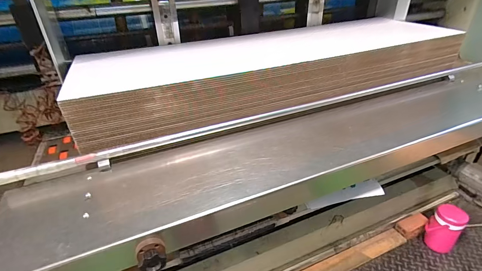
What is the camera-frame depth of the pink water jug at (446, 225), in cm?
131.4
